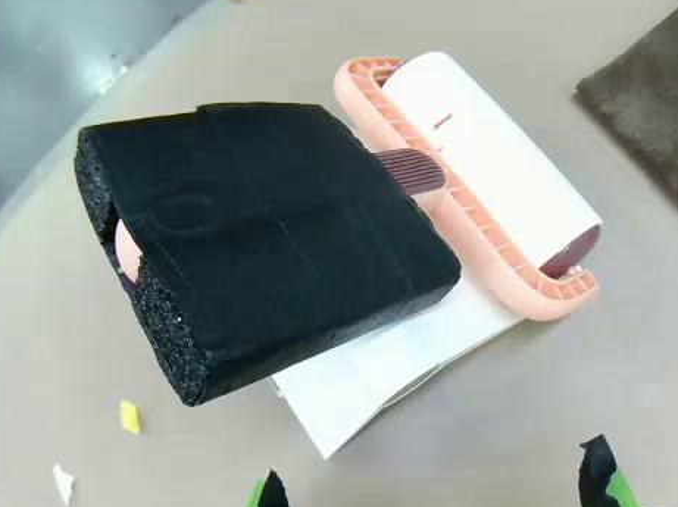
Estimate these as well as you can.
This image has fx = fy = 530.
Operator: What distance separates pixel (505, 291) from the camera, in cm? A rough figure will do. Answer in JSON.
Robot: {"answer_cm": 18}
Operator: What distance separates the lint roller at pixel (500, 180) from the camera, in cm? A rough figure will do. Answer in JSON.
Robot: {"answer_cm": 19}
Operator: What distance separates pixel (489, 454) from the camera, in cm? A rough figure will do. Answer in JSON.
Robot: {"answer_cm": 22}
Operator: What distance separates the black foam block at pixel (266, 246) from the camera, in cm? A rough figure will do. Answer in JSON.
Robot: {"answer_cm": 13}
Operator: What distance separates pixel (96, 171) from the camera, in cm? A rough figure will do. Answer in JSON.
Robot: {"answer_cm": 12}
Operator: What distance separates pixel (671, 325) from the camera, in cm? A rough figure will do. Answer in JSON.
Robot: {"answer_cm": 21}
